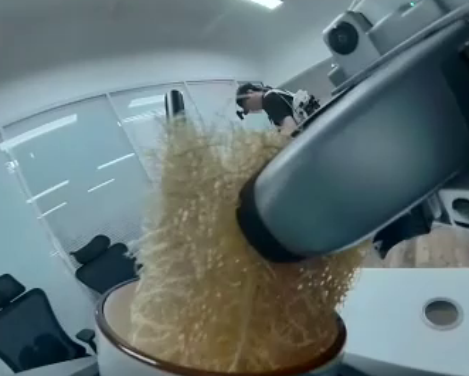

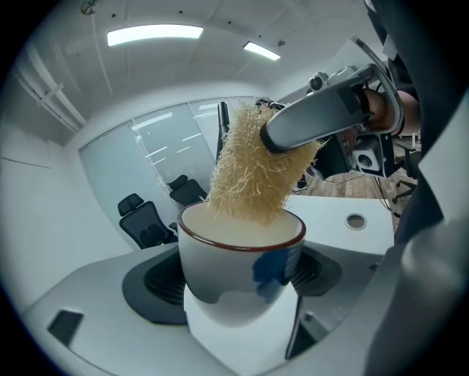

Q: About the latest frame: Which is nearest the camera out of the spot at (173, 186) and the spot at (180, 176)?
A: the spot at (173, 186)
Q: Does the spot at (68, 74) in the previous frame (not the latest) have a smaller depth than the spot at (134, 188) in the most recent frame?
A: no
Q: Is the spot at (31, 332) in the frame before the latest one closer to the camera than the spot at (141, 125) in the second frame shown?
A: yes
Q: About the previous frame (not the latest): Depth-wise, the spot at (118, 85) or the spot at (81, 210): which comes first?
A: the spot at (81, 210)
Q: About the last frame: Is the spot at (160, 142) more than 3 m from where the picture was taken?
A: no
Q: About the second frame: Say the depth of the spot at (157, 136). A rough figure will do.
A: 1.6 m
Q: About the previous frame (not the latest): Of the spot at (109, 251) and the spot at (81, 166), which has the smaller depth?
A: the spot at (109, 251)
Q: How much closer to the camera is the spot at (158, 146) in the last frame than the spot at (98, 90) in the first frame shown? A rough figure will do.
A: 0.4 m
